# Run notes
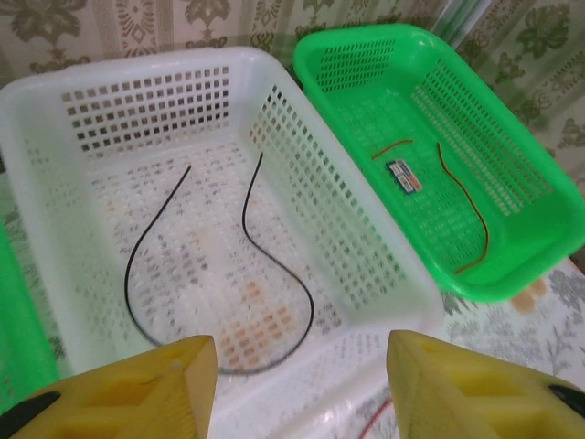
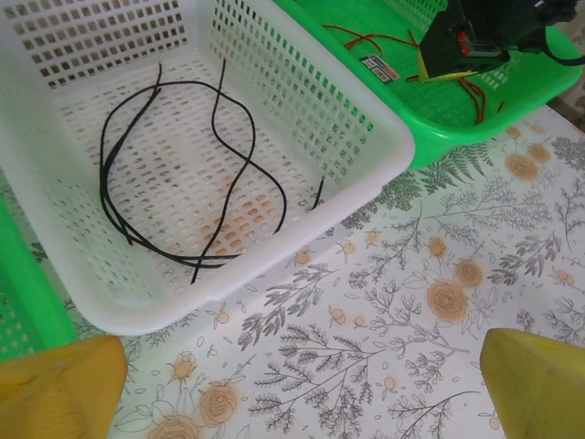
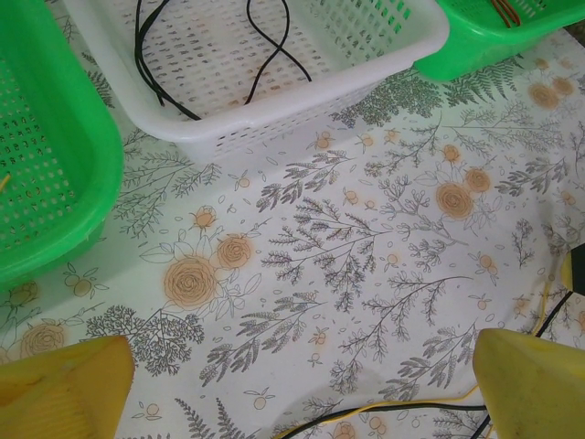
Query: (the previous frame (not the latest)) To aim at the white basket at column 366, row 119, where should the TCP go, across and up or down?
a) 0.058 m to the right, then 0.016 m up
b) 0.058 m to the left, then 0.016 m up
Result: a
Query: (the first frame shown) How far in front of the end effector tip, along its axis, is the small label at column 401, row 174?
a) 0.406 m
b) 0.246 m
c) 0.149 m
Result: a
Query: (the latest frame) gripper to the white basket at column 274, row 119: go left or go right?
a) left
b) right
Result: a
